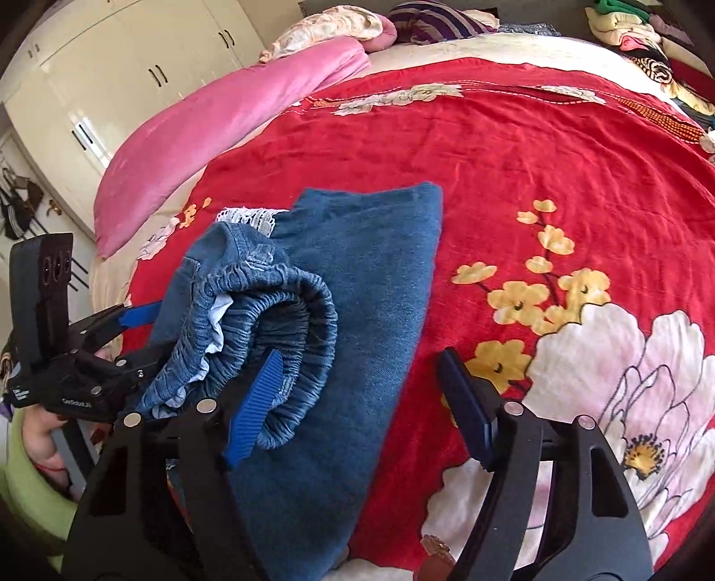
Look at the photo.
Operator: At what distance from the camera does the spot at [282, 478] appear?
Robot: ~98 millimeters
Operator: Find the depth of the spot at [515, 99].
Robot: ~234 millimeters
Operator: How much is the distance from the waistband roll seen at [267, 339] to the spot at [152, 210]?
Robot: ~689 millimeters
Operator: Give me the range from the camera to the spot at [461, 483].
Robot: ~82 millimeters
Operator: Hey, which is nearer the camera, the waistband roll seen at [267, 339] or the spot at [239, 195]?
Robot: the waistband roll seen at [267, 339]
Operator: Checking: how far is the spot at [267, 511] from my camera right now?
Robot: ~90 millimeters
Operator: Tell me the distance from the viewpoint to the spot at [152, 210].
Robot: ~550 millimeters
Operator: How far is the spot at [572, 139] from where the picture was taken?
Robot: ~172 millimeters
